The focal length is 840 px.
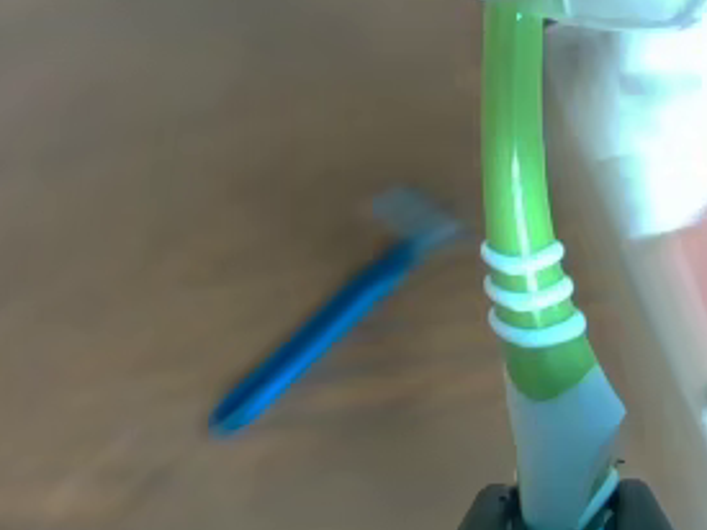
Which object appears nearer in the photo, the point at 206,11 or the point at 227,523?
the point at 227,523

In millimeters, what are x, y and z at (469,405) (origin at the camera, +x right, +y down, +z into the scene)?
(46, 55, 332)

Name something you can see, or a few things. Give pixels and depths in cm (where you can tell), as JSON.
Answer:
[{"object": "blue razor", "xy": [320, 330], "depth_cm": 34.6}, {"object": "green toothbrush", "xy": [533, 255]}]

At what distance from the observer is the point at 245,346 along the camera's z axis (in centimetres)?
35.4

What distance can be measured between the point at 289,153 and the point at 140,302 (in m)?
0.087

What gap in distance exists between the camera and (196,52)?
0.403 meters

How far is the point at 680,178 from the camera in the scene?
0.842 ft

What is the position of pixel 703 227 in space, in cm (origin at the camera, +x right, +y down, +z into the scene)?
(14.8, -1.6, 33.5)

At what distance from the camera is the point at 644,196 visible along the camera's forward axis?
25.8cm

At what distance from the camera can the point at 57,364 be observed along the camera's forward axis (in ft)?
1.196

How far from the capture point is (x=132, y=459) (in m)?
0.347

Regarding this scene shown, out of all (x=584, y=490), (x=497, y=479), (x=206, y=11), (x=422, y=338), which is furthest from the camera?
(x=206, y=11)

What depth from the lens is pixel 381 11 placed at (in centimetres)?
39.6

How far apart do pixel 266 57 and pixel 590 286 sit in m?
0.184

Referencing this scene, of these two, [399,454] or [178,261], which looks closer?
[399,454]

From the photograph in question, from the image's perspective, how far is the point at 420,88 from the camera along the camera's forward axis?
0.380 m

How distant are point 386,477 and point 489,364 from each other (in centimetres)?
5.9

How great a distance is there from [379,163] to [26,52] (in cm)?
17.0
